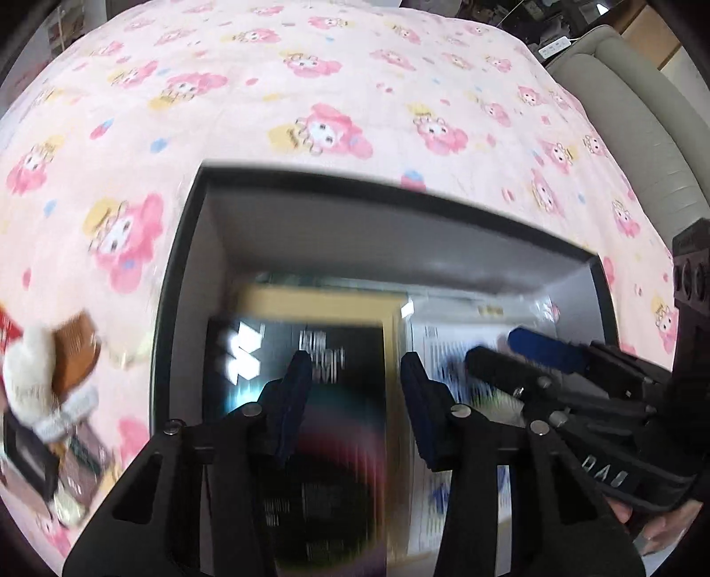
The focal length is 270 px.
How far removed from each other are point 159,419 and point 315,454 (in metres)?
0.09

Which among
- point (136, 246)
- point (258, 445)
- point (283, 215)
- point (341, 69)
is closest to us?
point (258, 445)

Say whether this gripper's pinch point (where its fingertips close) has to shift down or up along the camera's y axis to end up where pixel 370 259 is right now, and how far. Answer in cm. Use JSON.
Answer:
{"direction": "up", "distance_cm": 5.7}

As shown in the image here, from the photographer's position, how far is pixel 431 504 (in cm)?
14.8

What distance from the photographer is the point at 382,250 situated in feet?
0.63

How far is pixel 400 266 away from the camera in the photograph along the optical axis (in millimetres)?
209

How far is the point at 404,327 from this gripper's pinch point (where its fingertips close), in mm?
71

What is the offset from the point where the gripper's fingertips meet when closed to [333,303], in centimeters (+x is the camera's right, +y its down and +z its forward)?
(-1.4, -2.5, 5.9)

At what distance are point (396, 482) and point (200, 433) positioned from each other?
0.14m

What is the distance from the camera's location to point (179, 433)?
6.3cm

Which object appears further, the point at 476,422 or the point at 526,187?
the point at 526,187

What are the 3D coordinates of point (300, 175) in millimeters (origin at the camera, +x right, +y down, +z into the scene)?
(-28, -60, 133)

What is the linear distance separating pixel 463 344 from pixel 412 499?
4.90 inches

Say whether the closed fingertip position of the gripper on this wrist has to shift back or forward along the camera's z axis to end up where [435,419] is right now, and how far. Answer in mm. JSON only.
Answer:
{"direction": "back", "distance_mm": 53}

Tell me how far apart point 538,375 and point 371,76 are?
0.44 metres

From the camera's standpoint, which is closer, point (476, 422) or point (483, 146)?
point (476, 422)

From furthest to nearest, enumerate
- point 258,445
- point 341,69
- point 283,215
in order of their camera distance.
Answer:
point 341,69 → point 283,215 → point 258,445

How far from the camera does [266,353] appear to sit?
154mm

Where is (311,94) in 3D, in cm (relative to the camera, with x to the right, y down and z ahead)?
(-5.4, -24.6, 27.9)

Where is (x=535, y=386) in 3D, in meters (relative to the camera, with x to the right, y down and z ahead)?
(0.076, 0.040, 0.090)

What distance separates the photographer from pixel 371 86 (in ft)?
1.04

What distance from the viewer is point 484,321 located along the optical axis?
0.21 meters

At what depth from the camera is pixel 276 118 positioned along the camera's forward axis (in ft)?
0.83

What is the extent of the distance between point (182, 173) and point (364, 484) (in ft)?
0.97

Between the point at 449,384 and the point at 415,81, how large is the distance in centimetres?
45.9

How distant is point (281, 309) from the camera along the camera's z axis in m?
0.18

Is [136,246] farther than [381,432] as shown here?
Yes
